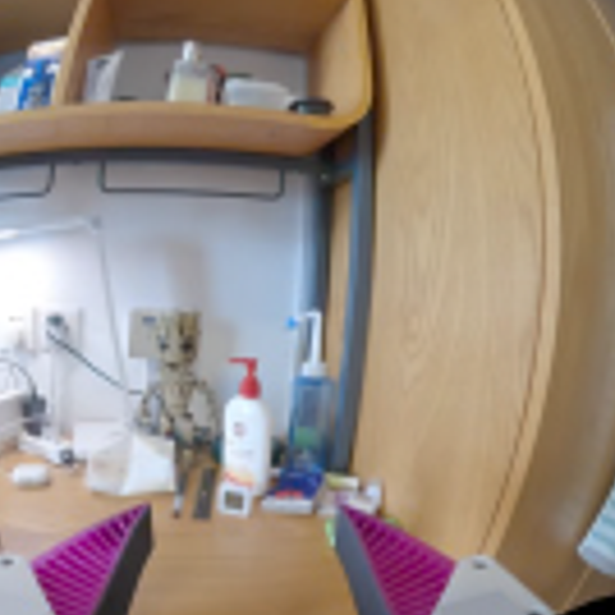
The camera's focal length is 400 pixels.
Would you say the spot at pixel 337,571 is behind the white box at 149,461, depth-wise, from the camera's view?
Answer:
nope
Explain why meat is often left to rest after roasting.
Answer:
Resting helps the meat hold on to its juices when it is sliced.
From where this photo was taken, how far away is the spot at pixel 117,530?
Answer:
~105 millimeters
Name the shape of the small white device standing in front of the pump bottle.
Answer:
Roughly square
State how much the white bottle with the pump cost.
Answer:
I can't tell what the bottle cost from a photo.
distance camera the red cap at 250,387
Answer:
~537 millimeters
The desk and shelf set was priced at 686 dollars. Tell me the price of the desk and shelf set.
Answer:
686 dollars
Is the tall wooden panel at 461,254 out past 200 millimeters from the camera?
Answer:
yep
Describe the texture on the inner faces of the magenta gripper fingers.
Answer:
Parallel ridges
